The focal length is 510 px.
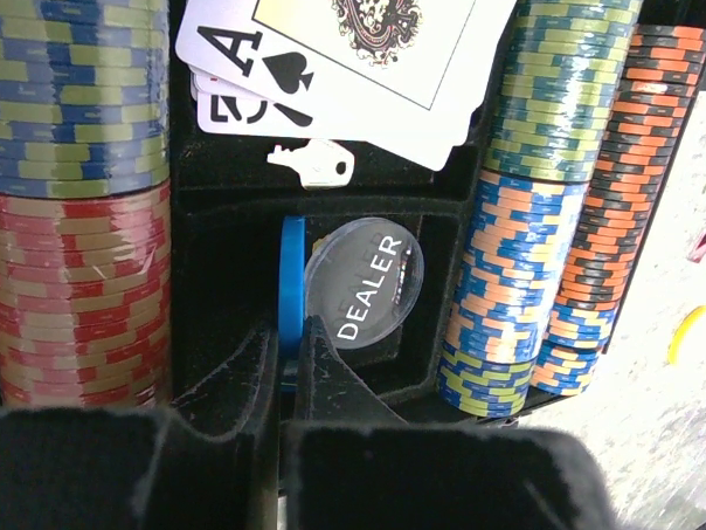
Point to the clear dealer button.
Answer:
[364, 282]

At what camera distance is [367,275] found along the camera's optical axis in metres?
0.180

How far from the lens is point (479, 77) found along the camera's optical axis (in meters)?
0.155

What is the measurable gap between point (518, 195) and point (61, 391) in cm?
14.1

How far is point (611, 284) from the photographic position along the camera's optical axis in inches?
7.99

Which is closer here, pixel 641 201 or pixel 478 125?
pixel 478 125

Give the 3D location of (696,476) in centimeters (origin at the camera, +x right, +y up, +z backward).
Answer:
(34.6, -21.4, -53.0)

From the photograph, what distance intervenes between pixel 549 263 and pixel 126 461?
6.54 inches

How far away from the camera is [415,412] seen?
193 mm

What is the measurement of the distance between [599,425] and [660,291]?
0.102 meters

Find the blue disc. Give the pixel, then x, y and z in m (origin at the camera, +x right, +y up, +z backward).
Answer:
[291,273], at (-0.016, -0.002, -0.129)

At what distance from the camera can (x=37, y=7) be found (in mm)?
77

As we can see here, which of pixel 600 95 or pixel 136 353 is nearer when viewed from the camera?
pixel 136 353

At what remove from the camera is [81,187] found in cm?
9.0

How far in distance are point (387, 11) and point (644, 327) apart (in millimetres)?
298

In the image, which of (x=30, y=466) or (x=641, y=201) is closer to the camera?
(x=30, y=466)

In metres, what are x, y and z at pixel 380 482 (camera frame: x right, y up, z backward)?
(0.002, -0.014, -0.032)

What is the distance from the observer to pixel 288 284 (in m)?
0.128

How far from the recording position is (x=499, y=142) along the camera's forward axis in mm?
167
